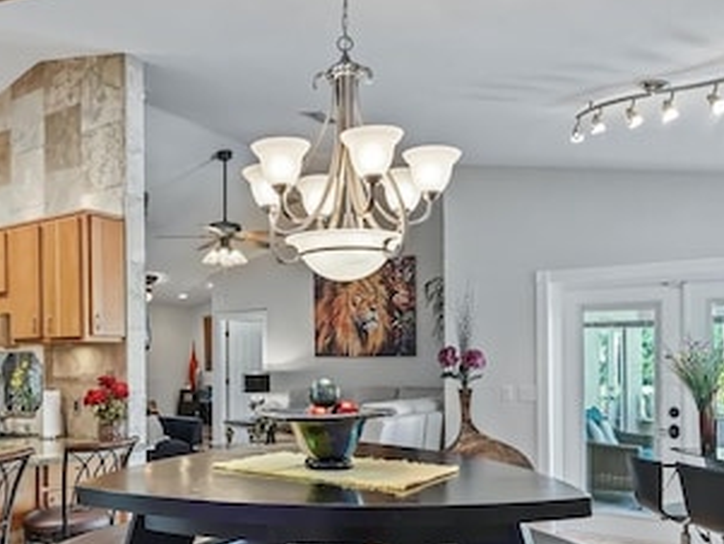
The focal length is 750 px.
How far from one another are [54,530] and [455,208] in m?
4.16

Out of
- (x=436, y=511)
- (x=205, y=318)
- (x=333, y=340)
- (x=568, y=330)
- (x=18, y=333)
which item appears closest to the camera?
(x=436, y=511)

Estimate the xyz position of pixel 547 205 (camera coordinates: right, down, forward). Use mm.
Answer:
(1370, -463, 6067)

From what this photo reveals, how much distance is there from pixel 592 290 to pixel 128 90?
364 cm

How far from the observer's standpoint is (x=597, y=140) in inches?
200

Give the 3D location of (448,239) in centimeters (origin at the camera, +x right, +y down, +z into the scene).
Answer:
(67, -23, 638)

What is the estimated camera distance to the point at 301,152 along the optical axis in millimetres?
2728

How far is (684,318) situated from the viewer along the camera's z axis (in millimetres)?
5546

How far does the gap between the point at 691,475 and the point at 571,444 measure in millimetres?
2325

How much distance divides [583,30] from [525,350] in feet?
10.4

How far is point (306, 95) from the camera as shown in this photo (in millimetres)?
4757

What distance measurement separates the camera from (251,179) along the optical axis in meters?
2.89

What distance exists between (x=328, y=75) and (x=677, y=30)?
1.45 metres

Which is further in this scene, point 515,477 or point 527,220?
point 527,220

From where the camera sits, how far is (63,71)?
15.5ft

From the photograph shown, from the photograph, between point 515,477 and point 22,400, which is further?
point 22,400

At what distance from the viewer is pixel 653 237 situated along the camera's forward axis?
5664 mm

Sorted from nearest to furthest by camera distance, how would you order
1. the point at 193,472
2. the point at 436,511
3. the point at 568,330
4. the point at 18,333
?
the point at 436,511, the point at 193,472, the point at 18,333, the point at 568,330

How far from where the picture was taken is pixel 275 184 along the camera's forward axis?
9.00 feet

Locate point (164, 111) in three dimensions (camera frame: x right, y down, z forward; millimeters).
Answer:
(-1532, -1200, 5798)

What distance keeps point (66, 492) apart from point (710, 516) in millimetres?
3013

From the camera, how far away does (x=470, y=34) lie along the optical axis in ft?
11.6

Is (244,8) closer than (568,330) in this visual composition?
Yes
